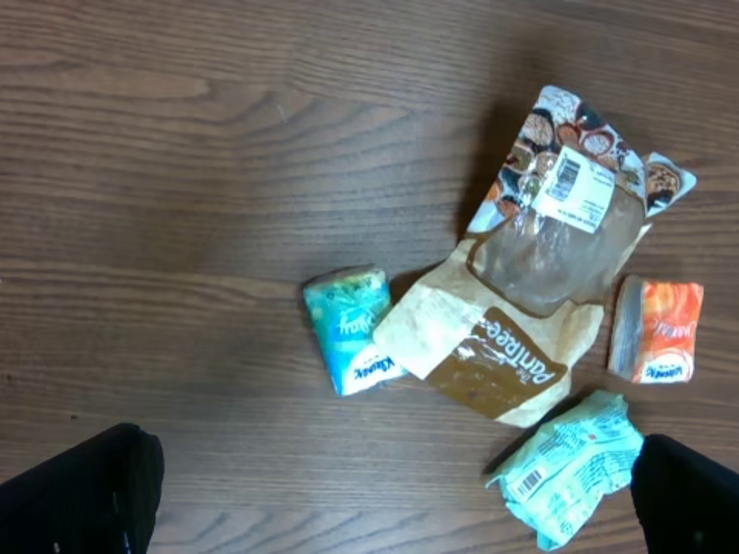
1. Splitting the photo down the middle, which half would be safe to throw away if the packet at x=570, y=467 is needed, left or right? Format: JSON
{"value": "left"}
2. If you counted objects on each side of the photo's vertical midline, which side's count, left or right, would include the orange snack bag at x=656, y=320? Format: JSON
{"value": "right"}
